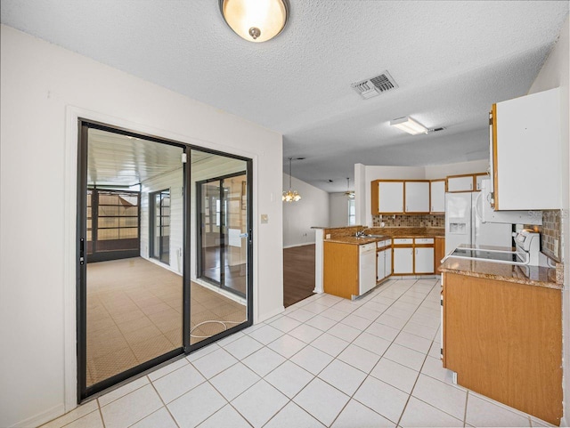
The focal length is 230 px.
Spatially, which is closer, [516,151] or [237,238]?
[516,151]

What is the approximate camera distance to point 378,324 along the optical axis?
111 inches

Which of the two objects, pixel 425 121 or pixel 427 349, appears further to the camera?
pixel 425 121

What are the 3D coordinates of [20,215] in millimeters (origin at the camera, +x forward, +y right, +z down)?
(1449, -1655, 11)

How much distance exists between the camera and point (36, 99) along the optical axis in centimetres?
150

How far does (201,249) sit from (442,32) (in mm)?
3977

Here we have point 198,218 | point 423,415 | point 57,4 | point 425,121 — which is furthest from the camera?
point 198,218

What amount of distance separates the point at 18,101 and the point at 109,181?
10.2ft

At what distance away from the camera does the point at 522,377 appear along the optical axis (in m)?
1.56

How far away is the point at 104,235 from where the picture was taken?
3.23 meters

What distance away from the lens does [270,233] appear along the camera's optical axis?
310 centimetres

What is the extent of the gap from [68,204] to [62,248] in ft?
1.02

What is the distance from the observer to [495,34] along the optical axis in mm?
1499

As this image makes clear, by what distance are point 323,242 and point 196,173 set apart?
2525mm

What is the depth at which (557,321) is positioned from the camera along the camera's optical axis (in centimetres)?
148

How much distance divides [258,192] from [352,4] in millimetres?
2001

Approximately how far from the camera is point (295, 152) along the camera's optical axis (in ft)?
15.5

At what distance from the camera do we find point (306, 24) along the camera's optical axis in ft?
4.66

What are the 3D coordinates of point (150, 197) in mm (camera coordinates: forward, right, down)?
(4305, -2512, -298)

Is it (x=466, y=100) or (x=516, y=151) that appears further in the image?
(x=466, y=100)

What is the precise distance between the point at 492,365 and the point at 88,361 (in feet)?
10.9

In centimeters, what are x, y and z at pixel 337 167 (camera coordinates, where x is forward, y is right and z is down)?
(675, 152, -135)

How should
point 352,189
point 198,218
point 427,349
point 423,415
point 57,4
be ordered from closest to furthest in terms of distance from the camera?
1. point 57,4
2. point 423,415
3. point 427,349
4. point 198,218
5. point 352,189
